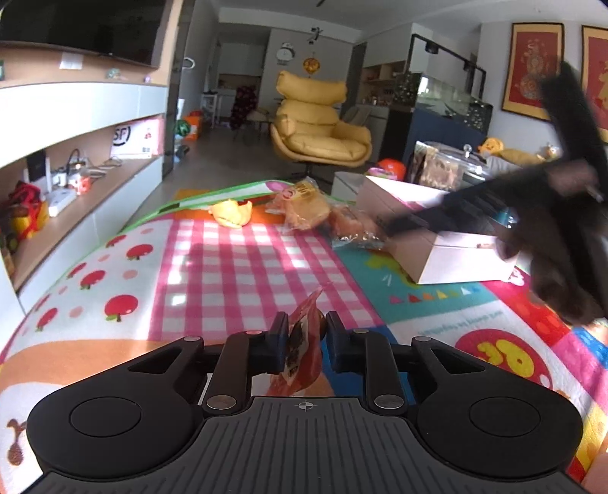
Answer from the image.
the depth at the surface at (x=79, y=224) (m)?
0.814 m
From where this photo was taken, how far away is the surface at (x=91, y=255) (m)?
0.266 m
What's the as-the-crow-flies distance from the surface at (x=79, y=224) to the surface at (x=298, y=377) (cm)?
110.5 cm
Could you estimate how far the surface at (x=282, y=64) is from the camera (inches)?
182.1 in
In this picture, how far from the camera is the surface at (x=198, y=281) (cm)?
23.7 cm
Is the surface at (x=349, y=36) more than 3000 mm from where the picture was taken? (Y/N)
Y
